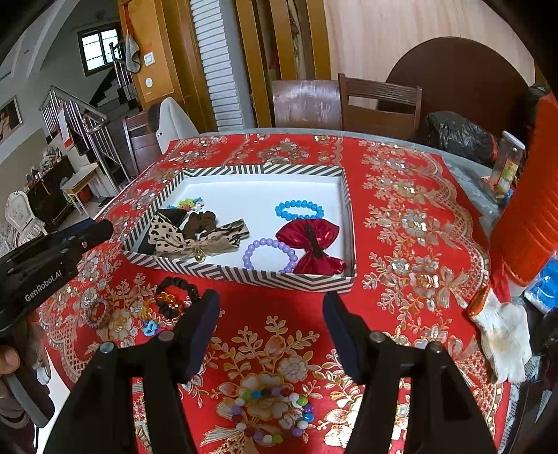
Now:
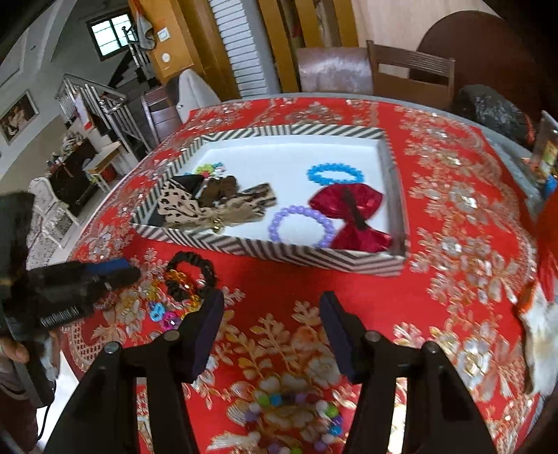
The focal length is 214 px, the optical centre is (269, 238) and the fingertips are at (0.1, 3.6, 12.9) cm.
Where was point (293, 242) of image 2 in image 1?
[264, 268]
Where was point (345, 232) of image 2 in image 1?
[306, 259]
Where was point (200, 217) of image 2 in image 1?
[185, 248]
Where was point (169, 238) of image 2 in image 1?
[158, 265]
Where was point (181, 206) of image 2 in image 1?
[169, 237]
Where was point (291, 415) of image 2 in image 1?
[270, 407]
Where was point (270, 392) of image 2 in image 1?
[251, 388]
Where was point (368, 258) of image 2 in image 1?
[323, 279]
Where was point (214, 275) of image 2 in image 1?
[199, 296]
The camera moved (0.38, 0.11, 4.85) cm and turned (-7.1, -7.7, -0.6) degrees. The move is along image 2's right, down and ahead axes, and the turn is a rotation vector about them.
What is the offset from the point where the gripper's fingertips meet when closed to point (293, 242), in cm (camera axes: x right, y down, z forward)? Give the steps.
In image 1: (264, 268)
Lens distortion: small
Without the rotation = (264, 268) rotated by (7.1, 7.7, 0.6) degrees = (293, 241)
Parallax in y = 241 - 242 = -1 px, too small to triangulate
Depth ≈ 21.7 cm
Right of the camera = (x - centre x) × depth / focal length = (293 - 269) × 21.7 / 214 = 2.4 cm
Down from the camera = (y - centre y) × depth / focal length = (242 - 238) × 21.7 / 214 = 0.4 cm
From the fingertips = (right, down, depth) - fingertips = (2.4, 0.4, 21.7) - (0.1, 3.6, 12.9) = (2.3, -3.2, 8.8) cm
Would closing now pinch that exact spot? no
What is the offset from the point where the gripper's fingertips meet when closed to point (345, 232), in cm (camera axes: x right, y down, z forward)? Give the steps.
In image 1: (306, 259)
Lens distortion: too large to triangulate
Depth ≈ 19.3 cm
Right of the camera ≈ 7.2 cm
Down from the camera ≈ -0.6 cm
From the fingertips = (right, down, depth) - fingertips = (7.2, -0.6, 19.3) - (0.1, 3.6, 12.9) = (7.1, -4.2, 6.4) cm
Would closing now pinch that exact spot? no
